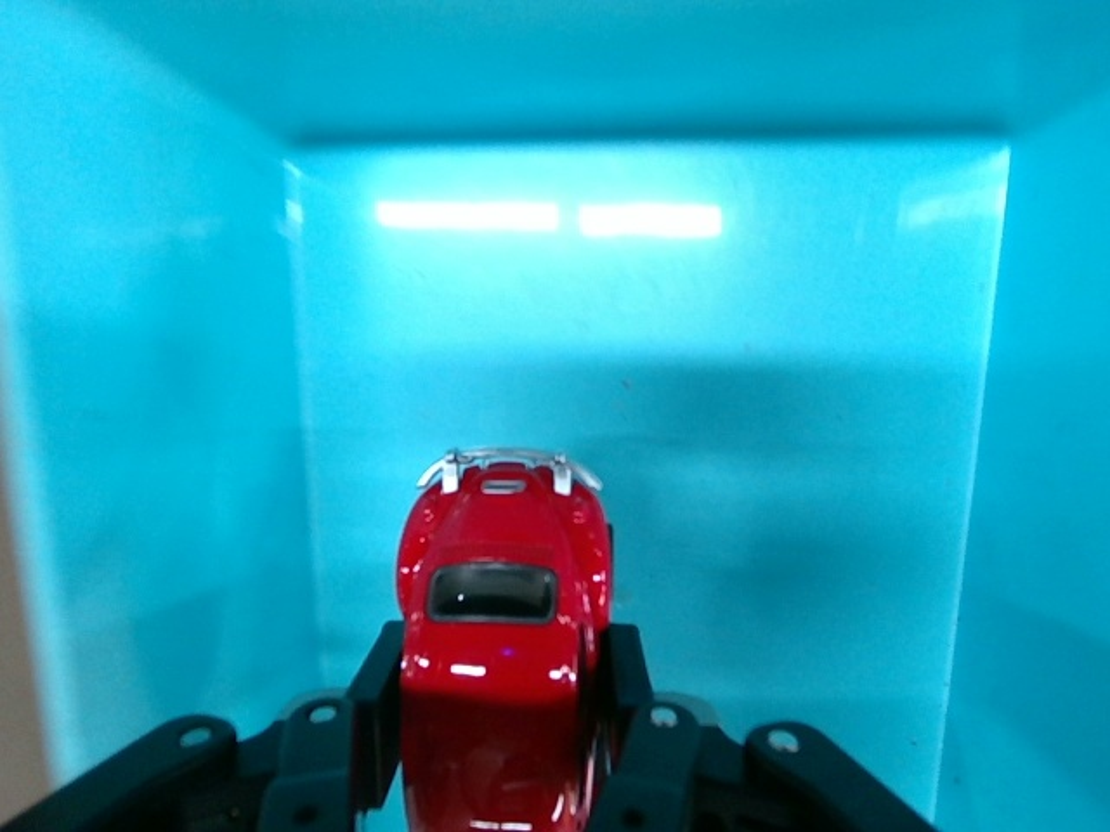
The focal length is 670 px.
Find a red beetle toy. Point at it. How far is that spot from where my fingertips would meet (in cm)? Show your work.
Where the fingertips would meet: pixel (515, 662), depth ≈ 16.4 cm
Red beetle toy: pixel (500, 659), depth ≈ 11.6 cm
Forward = object depth − fingertip depth = 11.6 − 16.4 = -4.8 cm
Right of the fingertips ≈ 0.1 cm
Down from the fingertips ≈ -1.8 cm
Straight-line distance = √(forward² + right² + down²) = √((-4.8)² + 0.1² + (-1.8)²) = 5.1 cm
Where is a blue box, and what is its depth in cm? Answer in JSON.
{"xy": [156, 435], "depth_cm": 16.3}
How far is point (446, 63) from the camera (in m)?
0.154
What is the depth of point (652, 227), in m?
0.208
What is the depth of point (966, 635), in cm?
21.3
